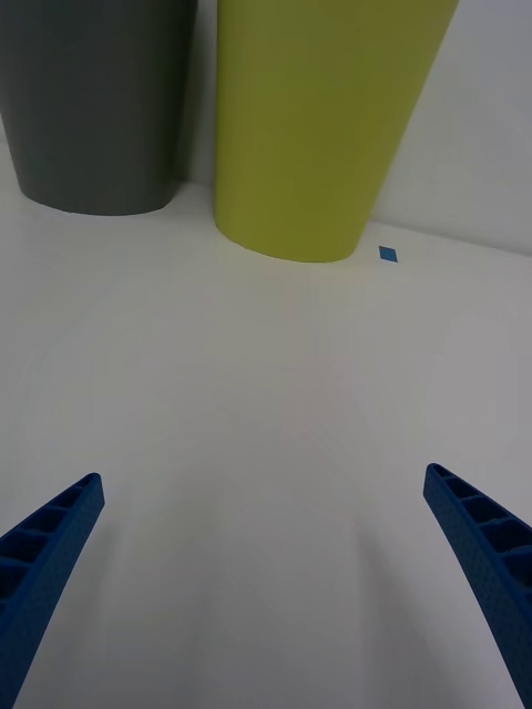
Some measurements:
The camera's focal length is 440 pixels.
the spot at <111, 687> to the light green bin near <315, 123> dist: 36cm
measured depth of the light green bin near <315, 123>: 33cm
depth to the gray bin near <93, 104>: 35cm
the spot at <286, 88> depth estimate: 32cm
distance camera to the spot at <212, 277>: 36cm
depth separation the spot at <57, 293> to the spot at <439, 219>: 25cm
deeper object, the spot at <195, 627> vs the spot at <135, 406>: the spot at <135, 406>
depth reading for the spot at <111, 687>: 14cm
